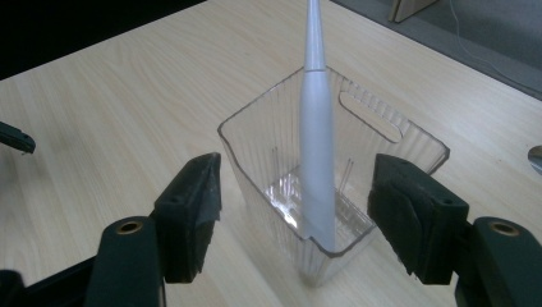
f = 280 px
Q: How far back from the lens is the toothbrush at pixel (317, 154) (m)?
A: Estimated at 0.190 meters.
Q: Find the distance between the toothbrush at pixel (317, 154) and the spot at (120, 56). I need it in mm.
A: About 371 millimeters, straight-line.
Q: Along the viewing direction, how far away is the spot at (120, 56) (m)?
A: Estimated at 0.415 meters.
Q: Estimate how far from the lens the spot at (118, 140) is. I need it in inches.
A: 12.5 inches or so.
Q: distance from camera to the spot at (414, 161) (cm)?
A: Approximately 17.2 centimeters.
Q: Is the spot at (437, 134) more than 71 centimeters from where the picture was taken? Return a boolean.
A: false
